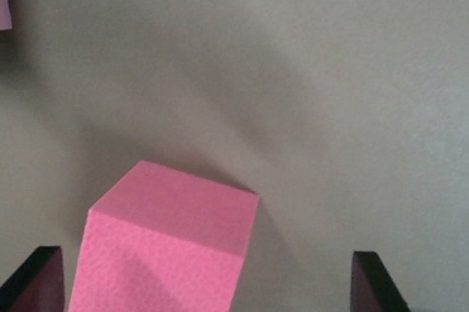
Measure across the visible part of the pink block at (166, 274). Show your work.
Real size ≈ 5.8 cm
Endpoints: (80, 250), (232, 293)
Apparent size = √((232 - 80)² + (293 - 250)²) = 158 px
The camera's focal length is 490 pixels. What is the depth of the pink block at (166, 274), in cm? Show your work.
Distance from the camera = focal length × real size / apparent size = 490 × 5.8 / 158 = 18.0 cm
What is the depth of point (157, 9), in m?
0.222
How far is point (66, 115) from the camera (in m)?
0.236
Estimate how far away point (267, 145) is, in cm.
22.6
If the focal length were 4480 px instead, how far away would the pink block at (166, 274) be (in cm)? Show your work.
Distance from the camera = focal length × real size / apparent size = 4480 × 5.8 / 158 = 164.5 cm
